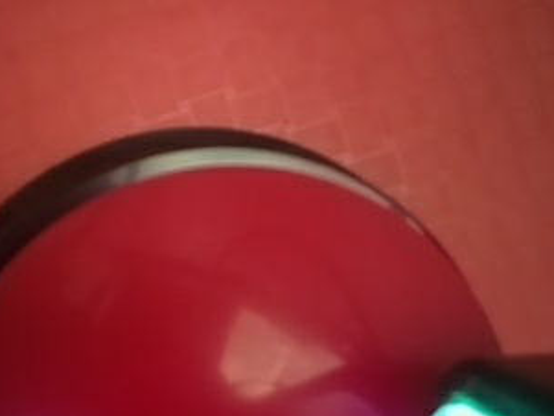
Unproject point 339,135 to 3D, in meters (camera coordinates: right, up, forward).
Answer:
(0.011, 0.012, 0.105)

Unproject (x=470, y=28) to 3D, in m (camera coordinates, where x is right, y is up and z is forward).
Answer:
(0.035, 0.032, 0.115)

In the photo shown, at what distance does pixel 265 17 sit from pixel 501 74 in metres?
0.045

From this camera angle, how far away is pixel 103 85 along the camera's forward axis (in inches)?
3.72

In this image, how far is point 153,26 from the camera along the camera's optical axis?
3.85 inches

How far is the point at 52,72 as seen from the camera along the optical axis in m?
0.092

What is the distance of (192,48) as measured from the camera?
9.9 cm

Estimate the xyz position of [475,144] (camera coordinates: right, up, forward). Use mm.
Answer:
(35, 11, 113)

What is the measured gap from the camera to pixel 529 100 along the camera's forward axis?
0.386 ft

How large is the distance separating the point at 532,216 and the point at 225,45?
63 mm

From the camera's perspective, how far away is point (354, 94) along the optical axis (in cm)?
10.7

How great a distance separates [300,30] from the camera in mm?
105

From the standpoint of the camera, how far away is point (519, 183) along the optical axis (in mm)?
115

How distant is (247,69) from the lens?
0.102 m
